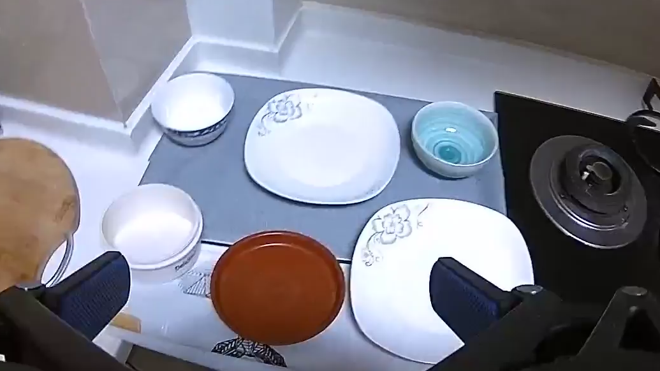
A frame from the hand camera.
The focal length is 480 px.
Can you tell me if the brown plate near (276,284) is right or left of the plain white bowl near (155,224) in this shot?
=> Right.
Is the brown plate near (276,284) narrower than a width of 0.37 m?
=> Yes.
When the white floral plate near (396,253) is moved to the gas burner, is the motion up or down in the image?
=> Up.
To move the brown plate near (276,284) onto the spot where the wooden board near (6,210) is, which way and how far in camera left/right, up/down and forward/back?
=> 0.397 m left, then 0.064 m up, then 0.095 m forward.
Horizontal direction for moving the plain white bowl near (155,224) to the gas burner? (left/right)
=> Right.
